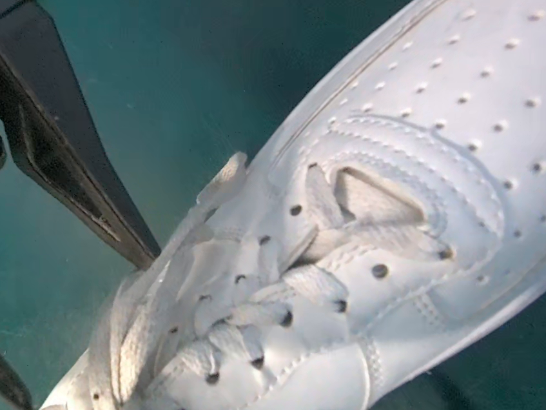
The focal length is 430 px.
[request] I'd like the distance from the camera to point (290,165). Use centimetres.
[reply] Approximately 14.5 centimeters
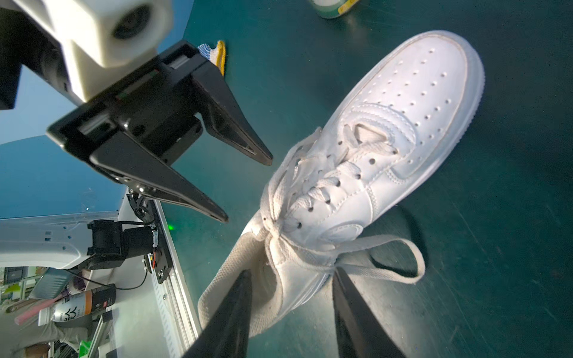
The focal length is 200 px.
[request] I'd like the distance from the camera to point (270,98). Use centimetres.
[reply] Approximately 29.4 centimeters
